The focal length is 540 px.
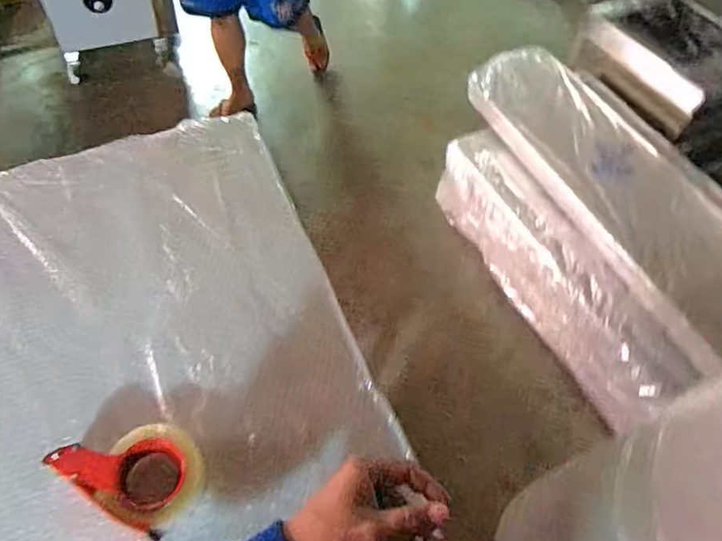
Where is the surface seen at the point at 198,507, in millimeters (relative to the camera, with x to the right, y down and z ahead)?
(-201, 290, 664)

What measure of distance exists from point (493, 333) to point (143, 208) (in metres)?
1.21

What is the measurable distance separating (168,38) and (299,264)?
6.136 feet

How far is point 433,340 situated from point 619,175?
0.72 metres

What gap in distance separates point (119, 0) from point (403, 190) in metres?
1.35

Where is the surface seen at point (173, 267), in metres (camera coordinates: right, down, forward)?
(-0.297, -0.005, 0.835)

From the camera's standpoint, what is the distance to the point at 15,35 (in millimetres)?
2225

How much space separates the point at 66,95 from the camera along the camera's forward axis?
220.7cm

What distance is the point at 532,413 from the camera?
1710 millimetres

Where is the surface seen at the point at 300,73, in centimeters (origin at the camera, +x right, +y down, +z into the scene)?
(-26.9, -86.1, 231.8)

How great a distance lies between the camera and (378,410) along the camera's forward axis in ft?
2.47

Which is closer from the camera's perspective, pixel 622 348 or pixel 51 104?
pixel 622 348

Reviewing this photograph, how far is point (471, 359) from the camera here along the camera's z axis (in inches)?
69.66

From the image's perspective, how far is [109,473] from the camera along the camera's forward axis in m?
0.65

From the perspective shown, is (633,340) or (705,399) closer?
(705,399)

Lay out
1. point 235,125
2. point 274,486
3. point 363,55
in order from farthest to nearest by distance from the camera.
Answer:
point 363,55 > point 235,125 > point 274,486

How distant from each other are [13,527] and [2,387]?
0.610 ft

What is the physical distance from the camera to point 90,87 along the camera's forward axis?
220.2cm

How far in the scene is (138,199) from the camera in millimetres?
891

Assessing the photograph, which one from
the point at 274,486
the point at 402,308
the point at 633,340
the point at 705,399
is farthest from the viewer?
the point at 402,308

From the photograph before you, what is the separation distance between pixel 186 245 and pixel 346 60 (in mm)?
2147

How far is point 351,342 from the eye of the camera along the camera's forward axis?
813mm

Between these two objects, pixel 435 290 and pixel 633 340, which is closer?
pixel 633 340
